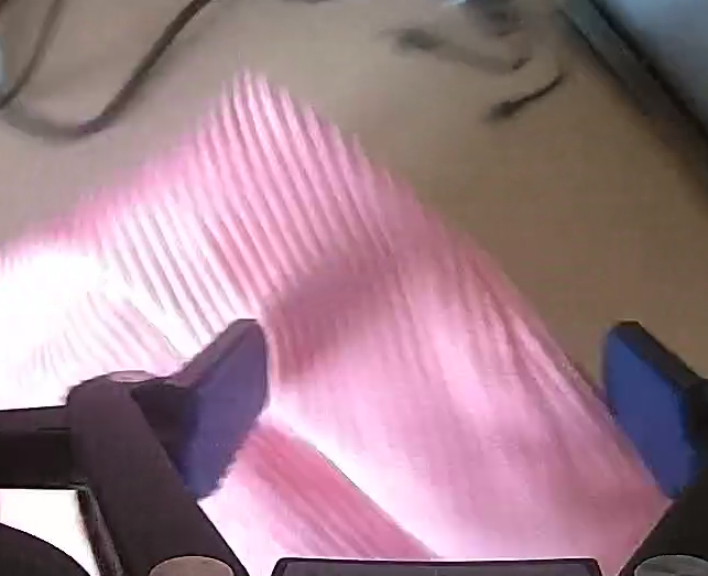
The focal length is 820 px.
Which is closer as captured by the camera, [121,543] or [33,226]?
[121,543]

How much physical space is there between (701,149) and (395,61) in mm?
179

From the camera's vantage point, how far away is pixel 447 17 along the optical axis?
1.471 ft

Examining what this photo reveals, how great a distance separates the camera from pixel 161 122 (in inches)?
14.15

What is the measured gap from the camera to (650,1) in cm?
42.9

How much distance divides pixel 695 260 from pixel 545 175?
93 millimetres

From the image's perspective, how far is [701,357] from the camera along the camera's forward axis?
1.231 feet

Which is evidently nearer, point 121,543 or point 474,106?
point 121,543

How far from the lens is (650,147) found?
1.458 feet

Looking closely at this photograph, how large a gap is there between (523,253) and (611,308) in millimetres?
50

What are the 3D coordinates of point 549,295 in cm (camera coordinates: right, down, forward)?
(8.9, 0.5, 37.1)

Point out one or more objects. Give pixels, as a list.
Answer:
- pink ribbed garment (278, 281)

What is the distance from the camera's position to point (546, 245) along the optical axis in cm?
38.7

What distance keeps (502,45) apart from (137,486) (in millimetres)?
418

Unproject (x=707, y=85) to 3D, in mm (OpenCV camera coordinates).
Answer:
(195, -108, 415)

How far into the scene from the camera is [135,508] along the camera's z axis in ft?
0.255

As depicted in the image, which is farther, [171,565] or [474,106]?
[474,106]

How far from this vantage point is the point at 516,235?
0.385 m
